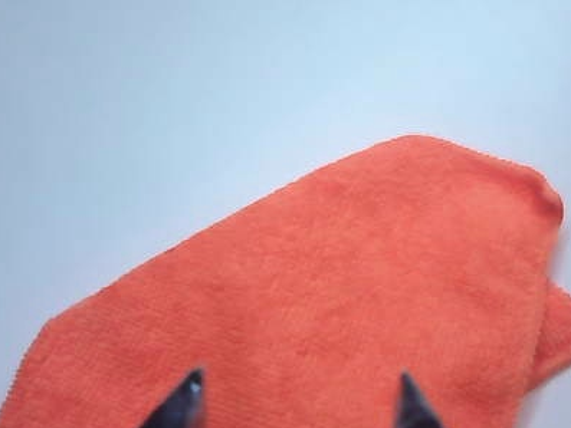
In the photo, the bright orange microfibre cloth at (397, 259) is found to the right of the gripper.
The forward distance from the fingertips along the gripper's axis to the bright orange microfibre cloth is 0.10 meters.
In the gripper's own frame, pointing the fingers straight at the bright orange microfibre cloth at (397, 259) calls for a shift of 0.02 meters right and 0.06 meters down.
